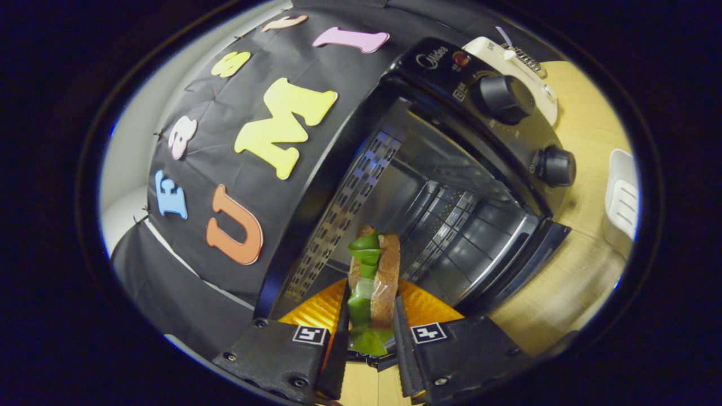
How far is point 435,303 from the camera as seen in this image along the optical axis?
8.8 centimetres

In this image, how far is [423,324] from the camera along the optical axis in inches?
2.70

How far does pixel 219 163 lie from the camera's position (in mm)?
507

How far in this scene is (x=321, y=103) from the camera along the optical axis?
47.2 cm

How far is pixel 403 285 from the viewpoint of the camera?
0.118 m

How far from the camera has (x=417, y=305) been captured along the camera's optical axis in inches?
3.52

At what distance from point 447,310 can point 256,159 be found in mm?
648

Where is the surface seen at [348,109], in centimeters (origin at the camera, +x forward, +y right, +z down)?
(48.0, -4.4, -33.7)

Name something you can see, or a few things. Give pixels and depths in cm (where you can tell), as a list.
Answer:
- sandwich (372, 282): 10.6 cm
- open oven (451, 192)

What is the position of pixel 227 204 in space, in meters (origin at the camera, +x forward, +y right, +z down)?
(0.525, -0.493, -0.009)

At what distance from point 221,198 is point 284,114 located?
1.337 feet

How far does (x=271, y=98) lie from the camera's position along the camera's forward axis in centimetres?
46.0

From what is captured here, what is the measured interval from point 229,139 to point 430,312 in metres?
0.757

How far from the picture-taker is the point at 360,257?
0.112 meters

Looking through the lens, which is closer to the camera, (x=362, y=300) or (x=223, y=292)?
(x=362, y=300)

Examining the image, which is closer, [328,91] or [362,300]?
[362,300]

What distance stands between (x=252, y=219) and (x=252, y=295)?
1.114ft
